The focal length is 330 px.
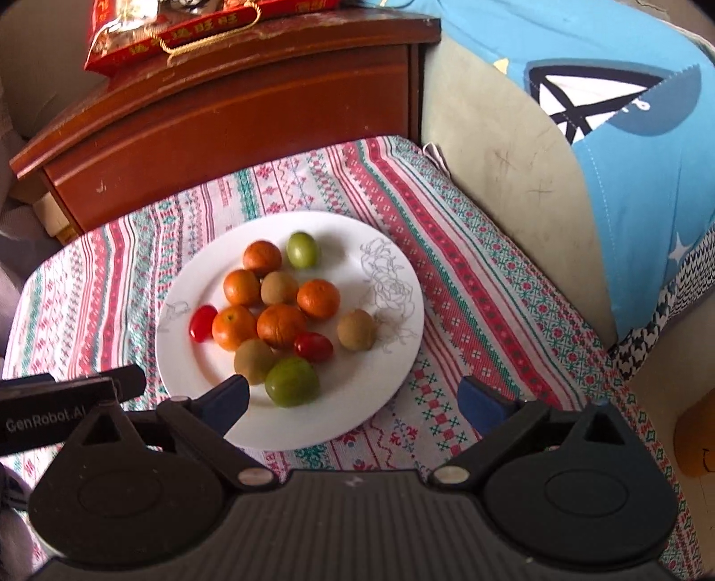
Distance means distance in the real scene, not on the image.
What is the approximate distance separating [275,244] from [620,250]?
257mm

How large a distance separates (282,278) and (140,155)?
0.743 ft

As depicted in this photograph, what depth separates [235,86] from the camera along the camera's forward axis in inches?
10.27

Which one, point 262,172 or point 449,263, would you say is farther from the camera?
point 262,172

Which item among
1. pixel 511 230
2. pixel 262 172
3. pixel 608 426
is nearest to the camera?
pixel 608 426

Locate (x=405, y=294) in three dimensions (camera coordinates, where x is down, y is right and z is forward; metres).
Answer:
(-0.004, 0.038, 0.238)

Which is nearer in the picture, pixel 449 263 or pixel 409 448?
pixel 409 448

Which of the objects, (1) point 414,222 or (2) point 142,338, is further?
(1) point 414,222

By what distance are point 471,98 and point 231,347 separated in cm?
30.4

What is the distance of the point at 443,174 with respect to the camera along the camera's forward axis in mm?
335

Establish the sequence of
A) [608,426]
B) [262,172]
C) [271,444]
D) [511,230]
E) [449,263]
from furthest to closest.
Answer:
[262,172], [511,230], [449,263], [271,444], [608,426]

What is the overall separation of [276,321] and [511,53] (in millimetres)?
269

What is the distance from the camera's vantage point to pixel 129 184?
296 mm

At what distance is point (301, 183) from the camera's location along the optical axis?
33.3cm

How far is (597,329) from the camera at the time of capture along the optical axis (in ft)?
0.687

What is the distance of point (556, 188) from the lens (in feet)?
0.675

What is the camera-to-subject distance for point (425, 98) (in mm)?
339

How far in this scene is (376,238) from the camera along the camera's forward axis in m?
0.270

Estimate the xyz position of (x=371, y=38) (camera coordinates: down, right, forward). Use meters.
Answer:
(-0.258, 0.019, 0.252)

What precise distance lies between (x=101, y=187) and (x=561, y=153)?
444mm

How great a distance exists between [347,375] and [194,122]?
0.285m

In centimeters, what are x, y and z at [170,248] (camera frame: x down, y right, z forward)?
(-5.3, -18.3, 29.7)

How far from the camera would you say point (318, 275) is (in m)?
0.263
